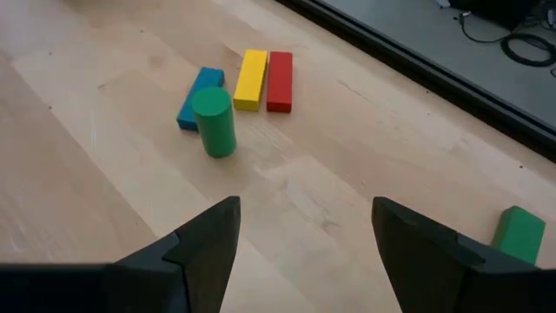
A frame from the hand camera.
The left-right offset of the green cylinder with respect to the end effector is six centimetres to the left.
Relative to the end effector, the blue block near (209, 78) falls on the left.
The in-plane displacement between the gripper axis and the red bar amounts to one centimetre to the left and four centimetres up.
The distance separating the green bar block near (519, 230) from the fingertips is twenty-one centimetres.
